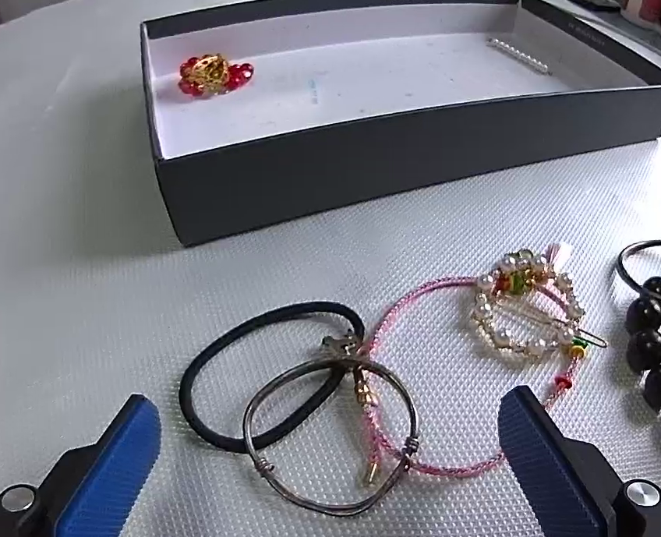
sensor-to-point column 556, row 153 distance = 22.1 centimetres
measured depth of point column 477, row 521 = 11.3 centimetres
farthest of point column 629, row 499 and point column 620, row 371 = point column 620, row 371
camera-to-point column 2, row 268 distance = 17.2 centimetres
